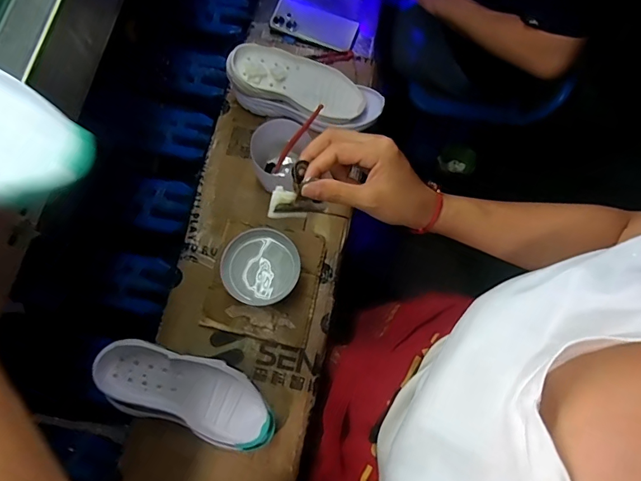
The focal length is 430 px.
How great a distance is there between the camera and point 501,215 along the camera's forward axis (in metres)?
0.39

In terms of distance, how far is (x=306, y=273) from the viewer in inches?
26.64

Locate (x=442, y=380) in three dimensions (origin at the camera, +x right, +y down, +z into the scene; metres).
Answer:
(0.077, 0.089, 0.276)

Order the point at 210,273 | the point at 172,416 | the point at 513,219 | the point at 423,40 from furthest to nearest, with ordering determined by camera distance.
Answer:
the point at 423,40 → the point at 210,273 → the point at 172,416 → the point at 513,219

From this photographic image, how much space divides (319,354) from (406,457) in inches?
15.99

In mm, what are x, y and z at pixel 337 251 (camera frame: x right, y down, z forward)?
(27, 18, 704)

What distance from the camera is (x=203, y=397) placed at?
1.923 ft

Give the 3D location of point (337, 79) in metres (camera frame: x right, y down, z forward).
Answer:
(0.029, -0.271, 0.728)

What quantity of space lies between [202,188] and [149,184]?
0.370 ft

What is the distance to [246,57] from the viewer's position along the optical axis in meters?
0.71

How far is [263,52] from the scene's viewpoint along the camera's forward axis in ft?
2.32

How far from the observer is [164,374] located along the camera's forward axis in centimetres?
58.4

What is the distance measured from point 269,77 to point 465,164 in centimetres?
72.3

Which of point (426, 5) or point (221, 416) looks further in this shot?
point (426, 5)

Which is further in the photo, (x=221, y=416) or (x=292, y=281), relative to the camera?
(x=292, y=281)

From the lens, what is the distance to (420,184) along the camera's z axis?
0.38m

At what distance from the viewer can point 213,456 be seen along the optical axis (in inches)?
23.89

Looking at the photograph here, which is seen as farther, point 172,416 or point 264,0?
point 264,0

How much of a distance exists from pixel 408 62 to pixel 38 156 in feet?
2.91

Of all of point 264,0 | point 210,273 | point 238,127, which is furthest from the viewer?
point 264,0

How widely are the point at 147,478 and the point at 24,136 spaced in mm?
524

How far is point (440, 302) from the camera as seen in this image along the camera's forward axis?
0.54 metres

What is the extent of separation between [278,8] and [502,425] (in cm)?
82.2
